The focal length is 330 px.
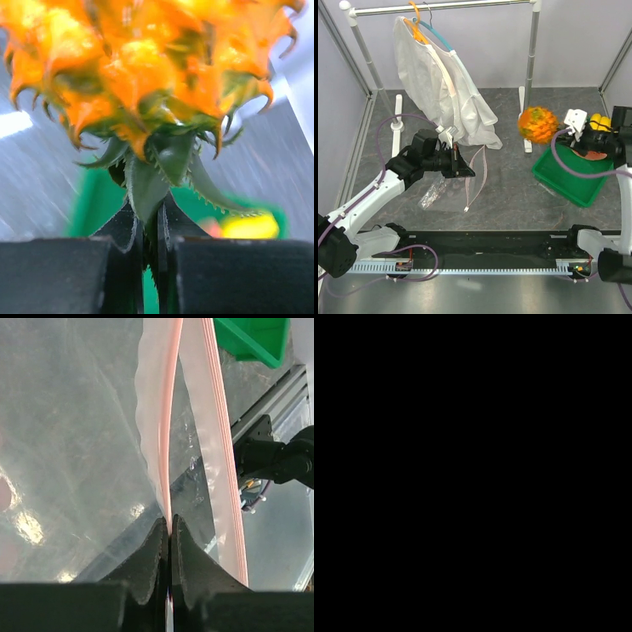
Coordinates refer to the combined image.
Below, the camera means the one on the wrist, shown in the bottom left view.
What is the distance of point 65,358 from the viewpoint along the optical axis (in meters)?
0.307

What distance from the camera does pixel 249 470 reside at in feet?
1.721

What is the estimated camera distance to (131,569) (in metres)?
0.090

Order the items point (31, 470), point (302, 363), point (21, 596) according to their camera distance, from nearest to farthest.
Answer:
point (21, 596) < point (31, 470) < point (302, 363)

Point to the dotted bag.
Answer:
[25,405]

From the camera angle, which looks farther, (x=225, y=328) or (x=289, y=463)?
(x=289, y=463)

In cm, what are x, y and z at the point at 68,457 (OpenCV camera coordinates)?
(-8.3, -1.6, 32.1)

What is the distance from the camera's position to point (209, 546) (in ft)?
1.682

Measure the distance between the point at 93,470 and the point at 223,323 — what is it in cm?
21.4

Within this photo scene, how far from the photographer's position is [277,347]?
0.482m

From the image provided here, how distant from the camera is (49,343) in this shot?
0.963 ft

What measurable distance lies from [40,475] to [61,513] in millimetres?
44

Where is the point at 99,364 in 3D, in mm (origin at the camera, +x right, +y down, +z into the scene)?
(-56, -108, 332)

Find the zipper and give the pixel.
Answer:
(168,405)

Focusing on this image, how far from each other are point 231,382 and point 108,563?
0.321 m

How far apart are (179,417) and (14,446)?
0.212 metres

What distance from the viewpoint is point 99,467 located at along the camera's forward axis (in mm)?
348

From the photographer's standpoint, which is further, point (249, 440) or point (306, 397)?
point (306, 397)

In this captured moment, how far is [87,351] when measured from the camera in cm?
32.1
